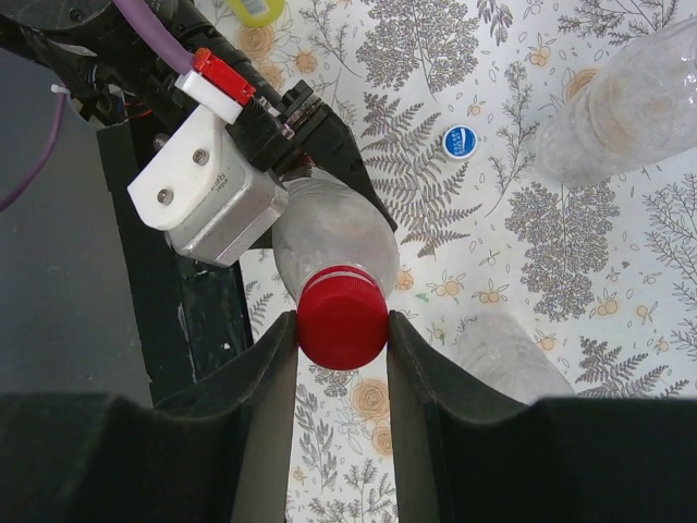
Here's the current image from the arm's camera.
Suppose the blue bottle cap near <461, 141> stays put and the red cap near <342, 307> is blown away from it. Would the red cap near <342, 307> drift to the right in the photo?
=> no
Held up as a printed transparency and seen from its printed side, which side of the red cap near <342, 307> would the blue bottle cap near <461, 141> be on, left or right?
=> right
